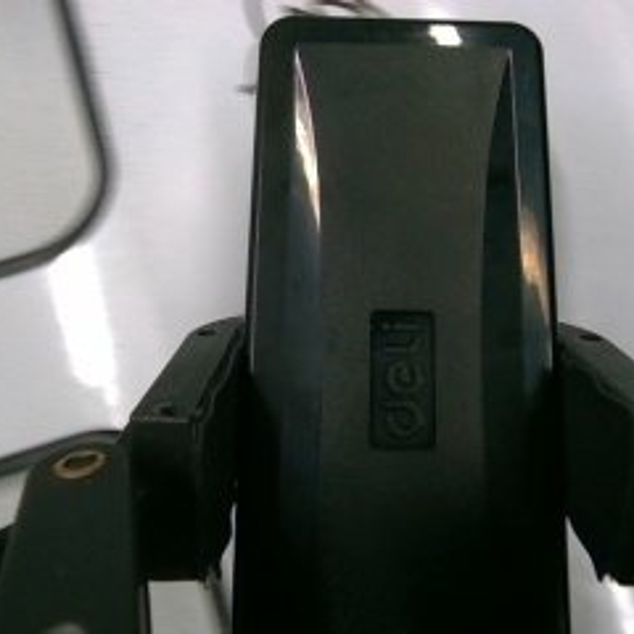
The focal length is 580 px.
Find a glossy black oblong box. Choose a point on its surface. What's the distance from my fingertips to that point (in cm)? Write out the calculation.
Where the fingertips would meet: pixel (377, 350), depth ≈ 11.2 cm
Glossy black oblong box: pixel (400, 537), depth ≈ 7.5 cm
Ahead = object depth - fingertip depth = 7.5 - 11.2 = -3.7 cm
Right of the fingertips ≈ 0.0 cm
Down from the fingertips ≈ 2.2 cm
Total distance = √(ahead² + right² + down²) = √((-3.7)² + 0.0² + 2.2²) = 4.3 cm
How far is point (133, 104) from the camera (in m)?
0.127
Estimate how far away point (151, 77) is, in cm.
12.8
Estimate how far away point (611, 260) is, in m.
0.123
